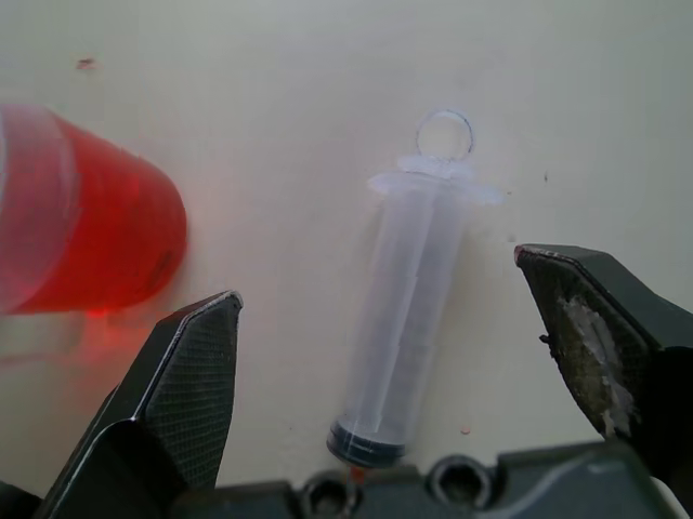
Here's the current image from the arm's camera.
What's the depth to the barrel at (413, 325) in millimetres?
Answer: ~161 mm.
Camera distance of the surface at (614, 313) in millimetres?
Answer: ~66 mm.
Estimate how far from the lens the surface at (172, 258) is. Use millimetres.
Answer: ~190 mm.
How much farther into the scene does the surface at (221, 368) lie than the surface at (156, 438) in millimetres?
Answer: ~25 mm.
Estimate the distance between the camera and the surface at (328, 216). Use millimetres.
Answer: ~187 mm.
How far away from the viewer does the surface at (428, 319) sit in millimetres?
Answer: ~162 mm.
